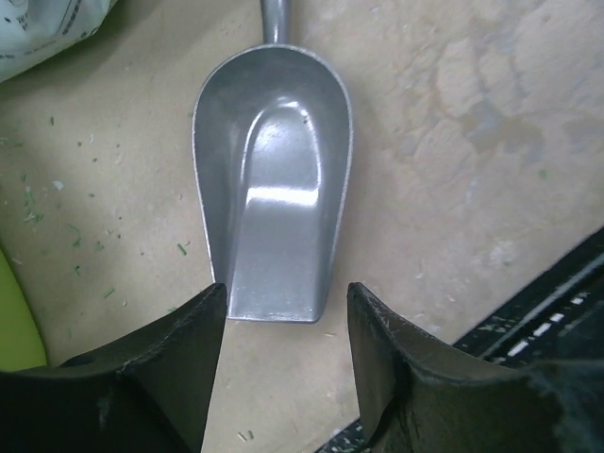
How far would the fingers have to move in a straight line to touch the metal scoop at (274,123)? (Unit: m)
0.114 m
On which side, left or right, of the fingers is the printed plastic bag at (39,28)?
left
Advance the TCP 0.16 m along its approach direction: would it remain short of the printed plastic bag? True or false?
false
